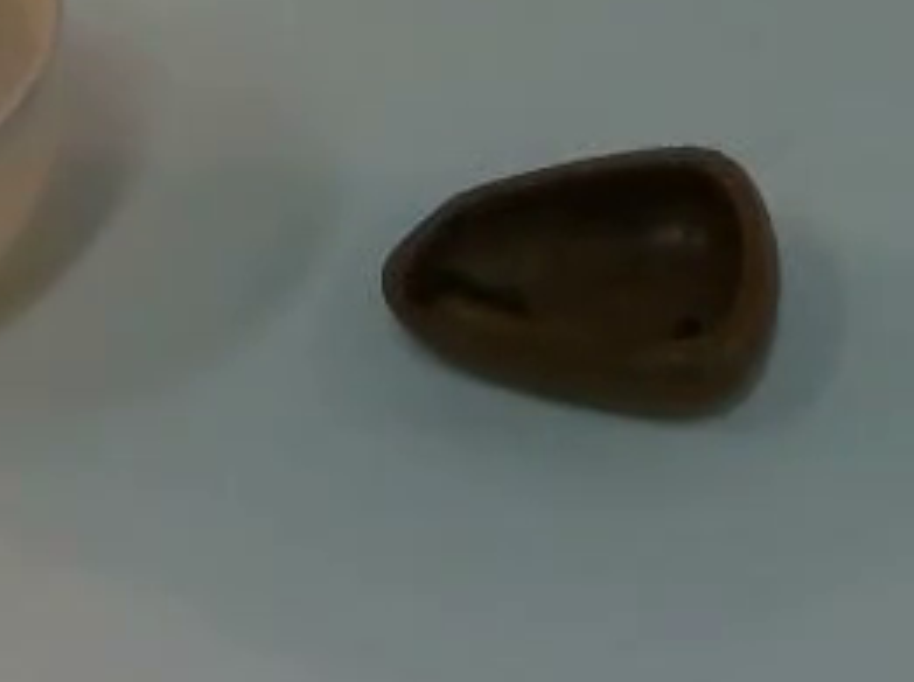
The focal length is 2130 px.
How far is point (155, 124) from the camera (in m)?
0.573
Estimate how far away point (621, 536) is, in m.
0.478
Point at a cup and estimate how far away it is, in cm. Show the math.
Position in the image: (590, 281)
Opposite edges: (383, 283), (779, 283)
Span in the image = 779 - 383 = 396 px
Physical span ≈ 9.4 cm
Depth = focal length * physical span / span in the image = 2130 * 9.4 / 396 = 50.6 cm
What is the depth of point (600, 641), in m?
0.460
